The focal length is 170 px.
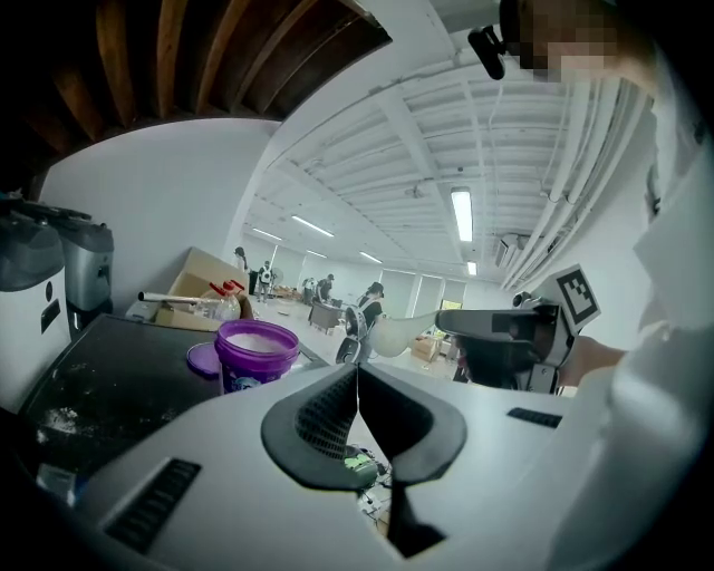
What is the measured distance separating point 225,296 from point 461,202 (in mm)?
2083

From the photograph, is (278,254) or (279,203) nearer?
(279,203)

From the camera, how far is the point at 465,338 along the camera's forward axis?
162 millimetres

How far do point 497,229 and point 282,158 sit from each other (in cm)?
320.4

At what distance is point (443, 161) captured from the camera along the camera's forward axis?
141.8cm

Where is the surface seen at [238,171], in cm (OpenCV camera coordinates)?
(-101.5, -97.1, 113.3)

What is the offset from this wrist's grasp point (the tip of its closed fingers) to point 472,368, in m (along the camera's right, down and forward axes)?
(0.131, 0.049, 0.055)

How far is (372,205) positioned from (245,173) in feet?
7.010

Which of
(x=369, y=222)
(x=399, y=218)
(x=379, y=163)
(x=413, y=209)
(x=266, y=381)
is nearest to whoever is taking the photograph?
(x=266, y=381)

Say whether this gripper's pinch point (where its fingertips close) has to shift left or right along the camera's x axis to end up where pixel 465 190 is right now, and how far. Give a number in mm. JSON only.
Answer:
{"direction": "right", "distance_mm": 1024}

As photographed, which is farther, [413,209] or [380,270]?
[380,270]

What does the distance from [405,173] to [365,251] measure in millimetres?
3191

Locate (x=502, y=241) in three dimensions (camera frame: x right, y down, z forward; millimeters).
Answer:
(2326, -655, 2136)

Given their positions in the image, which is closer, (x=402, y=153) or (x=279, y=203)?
(x=402, y=153)

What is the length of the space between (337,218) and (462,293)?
381.3 cm

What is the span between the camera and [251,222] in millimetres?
4408

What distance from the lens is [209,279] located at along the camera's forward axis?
1.043m

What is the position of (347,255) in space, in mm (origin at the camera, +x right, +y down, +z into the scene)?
(-254, -876, 5431)

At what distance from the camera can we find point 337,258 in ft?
18.431

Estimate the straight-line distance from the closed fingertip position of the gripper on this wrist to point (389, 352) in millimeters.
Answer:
92

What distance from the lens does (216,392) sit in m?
0.274

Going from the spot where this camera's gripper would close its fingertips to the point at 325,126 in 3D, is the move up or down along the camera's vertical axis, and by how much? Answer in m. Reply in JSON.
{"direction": "up", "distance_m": 1.393}

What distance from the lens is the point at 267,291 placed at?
17.632 ft

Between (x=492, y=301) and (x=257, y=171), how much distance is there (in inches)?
218.72

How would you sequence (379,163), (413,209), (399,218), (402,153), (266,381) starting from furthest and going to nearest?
(399,218) → (413,209) → (379,163) → (402,153) → (266,381)

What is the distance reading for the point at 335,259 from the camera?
17.637 feet

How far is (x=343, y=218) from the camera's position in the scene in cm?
357.9
